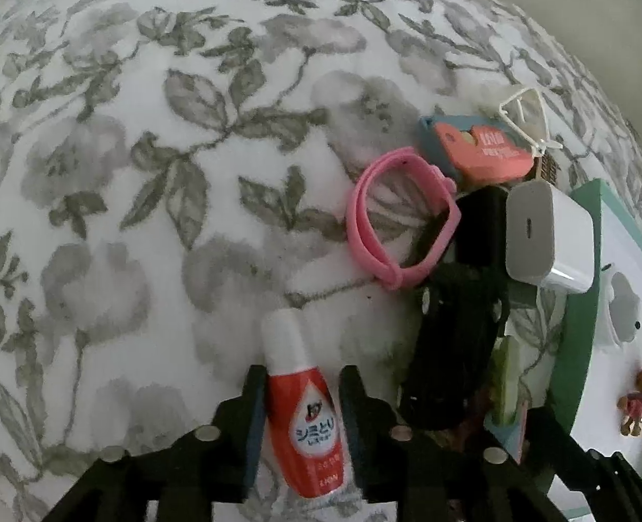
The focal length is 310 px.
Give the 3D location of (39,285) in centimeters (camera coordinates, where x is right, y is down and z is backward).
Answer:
(-13.6, 0.7, -10.7)

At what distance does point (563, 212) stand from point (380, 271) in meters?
0.084

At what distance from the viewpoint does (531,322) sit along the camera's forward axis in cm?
15.1

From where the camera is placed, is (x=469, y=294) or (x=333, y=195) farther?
(x=333, y=195)

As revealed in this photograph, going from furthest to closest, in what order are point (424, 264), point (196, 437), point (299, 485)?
1. point (424, 264)
2. point (299, 485)
3. point (196, 437)

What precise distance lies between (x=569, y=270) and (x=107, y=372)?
0.200 metres

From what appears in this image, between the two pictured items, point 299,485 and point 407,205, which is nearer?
point 299,485

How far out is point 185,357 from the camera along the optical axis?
11.6 centimetres

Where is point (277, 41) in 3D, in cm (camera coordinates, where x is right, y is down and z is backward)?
(-2.4, -13.6, -15.7)

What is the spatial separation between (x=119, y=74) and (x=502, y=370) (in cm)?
25.5

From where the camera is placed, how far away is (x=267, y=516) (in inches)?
4.16

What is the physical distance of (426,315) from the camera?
0.111 meters

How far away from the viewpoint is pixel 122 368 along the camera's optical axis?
10.9 cm

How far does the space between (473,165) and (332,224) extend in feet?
0.253

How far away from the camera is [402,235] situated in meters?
0.144

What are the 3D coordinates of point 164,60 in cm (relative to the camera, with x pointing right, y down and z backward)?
(-8.9, -12.3, -14.2)

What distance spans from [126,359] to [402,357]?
0.122 meters

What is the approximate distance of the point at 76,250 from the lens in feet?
0.375

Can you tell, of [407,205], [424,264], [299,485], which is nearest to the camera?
[299,485]

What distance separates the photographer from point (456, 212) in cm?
13.3

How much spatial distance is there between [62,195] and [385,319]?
17.2cm

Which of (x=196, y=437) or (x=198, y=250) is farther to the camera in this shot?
(x=198, y=250)

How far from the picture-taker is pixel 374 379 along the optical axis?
0.128m
